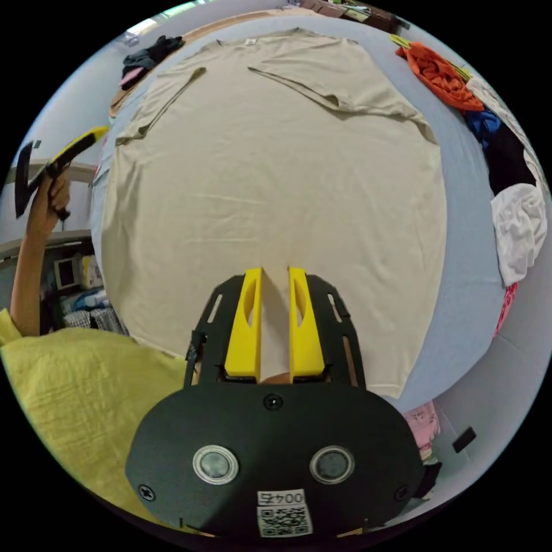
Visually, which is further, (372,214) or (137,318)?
(137,318)

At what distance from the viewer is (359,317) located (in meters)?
0.224

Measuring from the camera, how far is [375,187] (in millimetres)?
180

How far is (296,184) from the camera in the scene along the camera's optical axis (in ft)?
0.646

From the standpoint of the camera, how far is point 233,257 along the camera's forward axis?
232 millimetres

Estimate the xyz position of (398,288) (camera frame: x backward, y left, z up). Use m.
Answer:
(-0.206, -0.187, -0.013)

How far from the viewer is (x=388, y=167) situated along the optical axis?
168mm

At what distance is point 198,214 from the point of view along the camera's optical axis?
0.225 meters

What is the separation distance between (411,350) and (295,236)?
29.9 cm

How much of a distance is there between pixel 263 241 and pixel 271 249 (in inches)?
0.64

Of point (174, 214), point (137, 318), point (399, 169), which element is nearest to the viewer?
point (399, 169)

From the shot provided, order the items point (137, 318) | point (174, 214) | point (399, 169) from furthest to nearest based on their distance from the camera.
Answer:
1. point (137, 318)
2. point (174, 214)
3. point (399, 169)

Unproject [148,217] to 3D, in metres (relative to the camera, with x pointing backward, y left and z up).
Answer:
(-0.238, 0.252, 0.124)

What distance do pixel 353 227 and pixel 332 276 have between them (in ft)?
0.245

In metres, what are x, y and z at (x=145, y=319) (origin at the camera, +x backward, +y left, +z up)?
(-0.289, 0.305, -0.090)

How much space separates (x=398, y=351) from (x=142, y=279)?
0.525 m

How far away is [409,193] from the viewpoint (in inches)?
6.72

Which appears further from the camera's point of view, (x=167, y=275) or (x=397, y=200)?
(x=167, y=275)

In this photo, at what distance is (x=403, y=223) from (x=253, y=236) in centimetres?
22.5

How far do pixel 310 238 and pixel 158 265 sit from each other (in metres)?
0.275

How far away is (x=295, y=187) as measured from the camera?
0.198m

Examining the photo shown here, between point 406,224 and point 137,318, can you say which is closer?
point 406,224

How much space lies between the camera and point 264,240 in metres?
0.221
